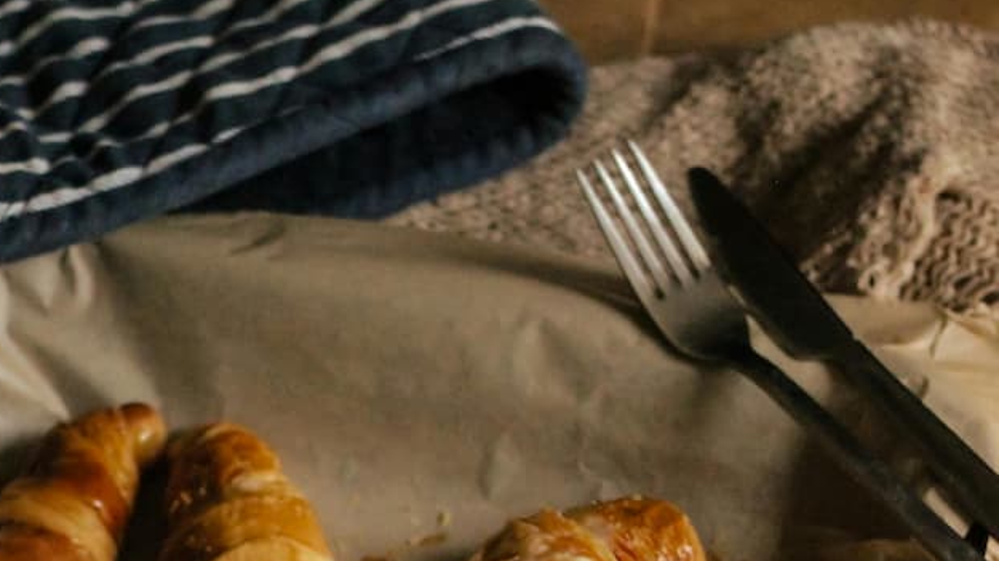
[INFO] range to the fork tine at column 616, row 235 (centimetres): 96.2
